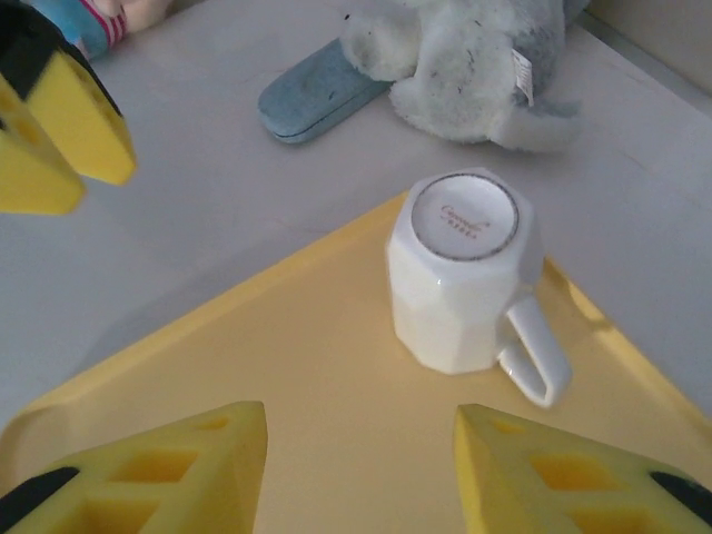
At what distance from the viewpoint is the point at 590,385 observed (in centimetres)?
25.1

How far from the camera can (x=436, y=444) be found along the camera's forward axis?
0.251 m

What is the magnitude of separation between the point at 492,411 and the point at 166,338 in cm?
27.6

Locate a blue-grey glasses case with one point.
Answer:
(317, 95)

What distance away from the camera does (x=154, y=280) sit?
34.4 cm

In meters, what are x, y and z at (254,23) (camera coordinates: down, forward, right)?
(-0.277, 0.494, -0.113)

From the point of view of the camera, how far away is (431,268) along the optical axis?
0.607 feet

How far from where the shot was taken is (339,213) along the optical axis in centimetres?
34.4

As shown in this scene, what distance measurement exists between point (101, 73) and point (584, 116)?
0.509 m

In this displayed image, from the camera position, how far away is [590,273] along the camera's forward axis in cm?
28.6

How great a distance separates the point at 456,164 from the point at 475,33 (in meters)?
0.099

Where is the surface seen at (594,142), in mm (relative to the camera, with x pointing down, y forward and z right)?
(-96, 335, 186)

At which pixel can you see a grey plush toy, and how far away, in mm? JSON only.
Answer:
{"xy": [467, 56], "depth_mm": 285}

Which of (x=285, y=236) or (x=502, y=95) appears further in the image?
(x=285, y=236)

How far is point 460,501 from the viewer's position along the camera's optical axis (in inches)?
9.25

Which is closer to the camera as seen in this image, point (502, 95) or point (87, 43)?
point (502, 95)

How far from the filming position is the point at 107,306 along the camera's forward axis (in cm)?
34.0

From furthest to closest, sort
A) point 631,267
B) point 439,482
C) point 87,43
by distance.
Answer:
point 87,43, point 631,267, point 439,482

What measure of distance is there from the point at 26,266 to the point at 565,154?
1.500 ft
